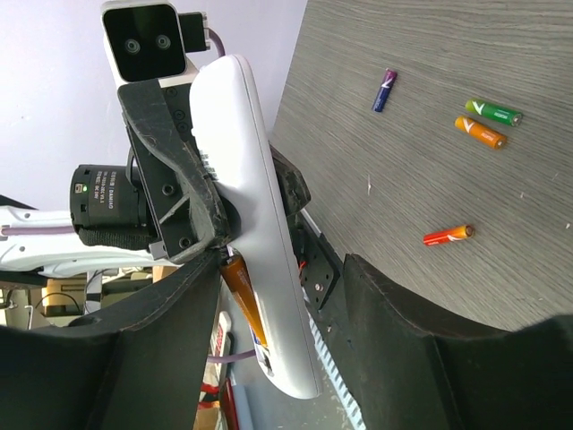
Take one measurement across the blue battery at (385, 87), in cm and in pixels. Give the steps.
True size ~ 4.2 cm
Endpoints: (377, 111), (392, 70)
Size in the image = sqrt((392 - 377)**2 + (111 - 70)**2) = 44 px
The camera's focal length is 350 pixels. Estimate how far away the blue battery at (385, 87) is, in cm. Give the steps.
Distance from the camera = focal length * true size / size in the image = 350 * 4.2 / 44 = 33.4 cm
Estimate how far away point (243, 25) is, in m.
0.592
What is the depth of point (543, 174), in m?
0.225
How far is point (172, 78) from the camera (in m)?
0.217
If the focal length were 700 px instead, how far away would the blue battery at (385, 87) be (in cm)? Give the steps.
Distance from the camera = focal length * true size / size in the image = 700 * 4.2 / 44 = 66.8 cm
